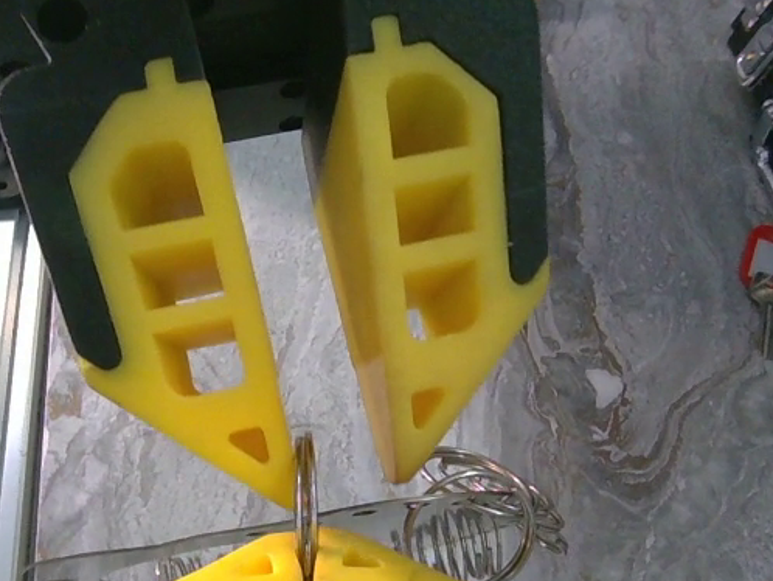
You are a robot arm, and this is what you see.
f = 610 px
For the coil at pixel <472, 525>, the stationary target, which direction must the red key at pixel <764, 261> be moved horizontally in the image? Return JSON.
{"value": "left"}
On screen, must the coil at pixel <472, 525> move down or up to reach the red key at pixel <764, 261>? Return JSON.
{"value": "up"}
